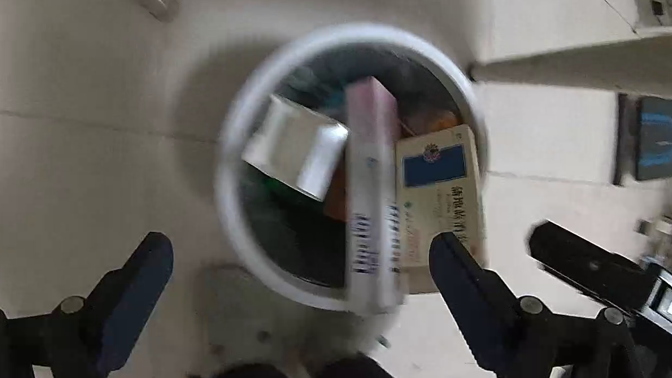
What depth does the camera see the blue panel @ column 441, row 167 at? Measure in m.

0.258 m

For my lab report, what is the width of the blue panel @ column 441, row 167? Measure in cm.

3.1 cm

